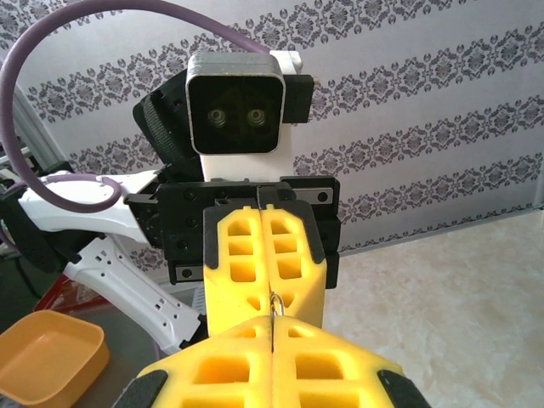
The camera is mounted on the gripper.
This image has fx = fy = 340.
* **the surface at <382, 233> distance from lens:** 32.5 in
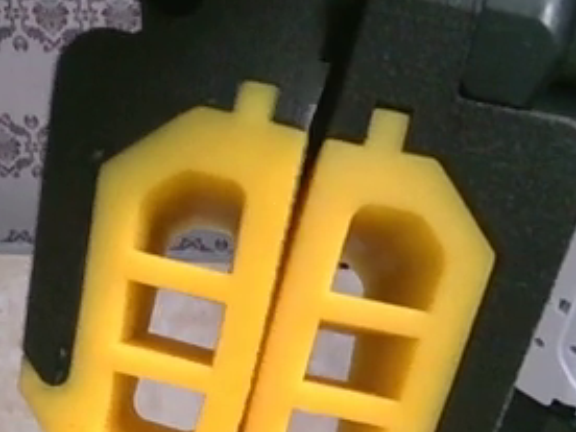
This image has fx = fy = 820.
* **the surface at <478, 201> distance from lens:** 3.3 in
